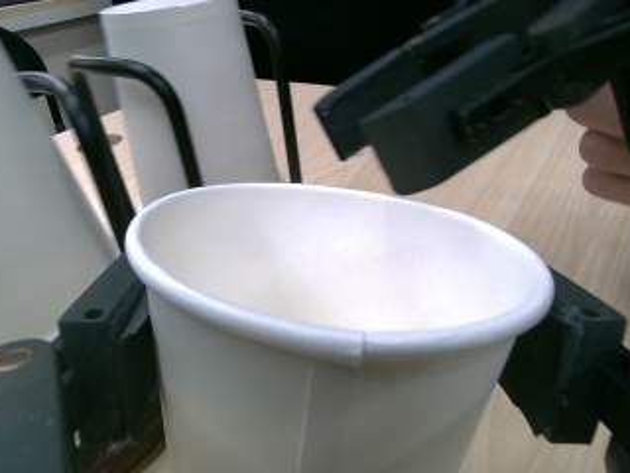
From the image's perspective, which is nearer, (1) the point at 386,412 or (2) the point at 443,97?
(1) the point at 386,412

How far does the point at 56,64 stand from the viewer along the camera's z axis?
1.39 metres

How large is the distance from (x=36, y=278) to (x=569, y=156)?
0.36m

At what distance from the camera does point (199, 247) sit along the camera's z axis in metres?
0.09

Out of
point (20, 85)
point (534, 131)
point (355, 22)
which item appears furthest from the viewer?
point (355, 22)

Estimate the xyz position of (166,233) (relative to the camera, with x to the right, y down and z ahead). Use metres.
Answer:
(-0.030, -0.001, 0.083)

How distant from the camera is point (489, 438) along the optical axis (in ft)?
0.54

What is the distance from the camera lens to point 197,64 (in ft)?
0.52

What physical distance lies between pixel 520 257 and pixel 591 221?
23.4 cm

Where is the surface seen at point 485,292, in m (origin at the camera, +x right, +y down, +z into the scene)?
(0.033, 0.011, 0.085)

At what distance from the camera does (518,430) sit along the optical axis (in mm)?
167

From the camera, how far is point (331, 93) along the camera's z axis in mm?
151

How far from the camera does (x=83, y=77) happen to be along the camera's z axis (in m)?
0.17

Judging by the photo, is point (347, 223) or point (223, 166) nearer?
point (347, 223)

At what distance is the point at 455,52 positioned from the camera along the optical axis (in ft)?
0.51

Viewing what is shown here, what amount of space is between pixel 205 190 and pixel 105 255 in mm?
77

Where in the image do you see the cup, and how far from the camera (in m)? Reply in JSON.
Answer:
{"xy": [333, 296], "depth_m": 0.107}
